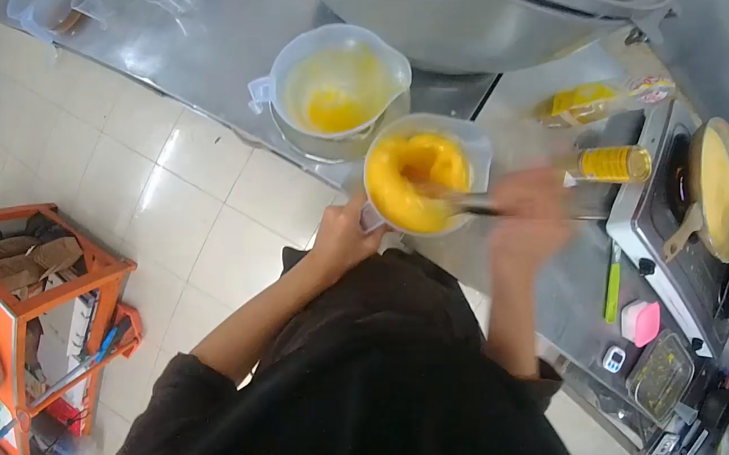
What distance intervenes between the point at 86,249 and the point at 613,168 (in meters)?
1.848

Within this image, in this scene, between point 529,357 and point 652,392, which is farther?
point 652,392

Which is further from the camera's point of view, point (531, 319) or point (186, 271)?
point (186, 271)

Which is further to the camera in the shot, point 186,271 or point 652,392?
point 186,271

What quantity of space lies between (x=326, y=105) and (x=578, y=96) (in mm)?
452

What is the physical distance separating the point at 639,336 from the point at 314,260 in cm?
77.5

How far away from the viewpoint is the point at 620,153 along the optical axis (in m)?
0.499

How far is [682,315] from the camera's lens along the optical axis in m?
0.610

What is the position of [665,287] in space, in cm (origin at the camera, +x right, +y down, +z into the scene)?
(72.8, 10.7, 59.5)

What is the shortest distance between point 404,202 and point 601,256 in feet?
1.773

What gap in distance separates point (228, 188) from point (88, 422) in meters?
1.534

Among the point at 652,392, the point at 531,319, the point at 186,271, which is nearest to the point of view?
the point at 531,319

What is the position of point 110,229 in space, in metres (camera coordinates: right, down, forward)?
(-1.206, -0.035, 1.345)

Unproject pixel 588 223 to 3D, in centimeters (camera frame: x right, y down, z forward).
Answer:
(48.3, -2.6, 64.5)

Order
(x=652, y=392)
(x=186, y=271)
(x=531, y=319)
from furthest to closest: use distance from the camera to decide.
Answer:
(x=186, y=271) > (x=652, y=392) > (x=531, y=319)

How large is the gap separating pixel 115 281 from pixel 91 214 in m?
0.394

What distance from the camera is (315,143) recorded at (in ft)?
1.830

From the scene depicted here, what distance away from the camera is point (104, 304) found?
1.232 m

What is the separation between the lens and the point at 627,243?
23.39 inches

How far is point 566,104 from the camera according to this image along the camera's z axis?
0.555m

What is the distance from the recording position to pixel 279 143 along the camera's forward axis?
577 mm

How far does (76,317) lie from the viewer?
1062mm

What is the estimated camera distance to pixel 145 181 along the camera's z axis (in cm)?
135.9
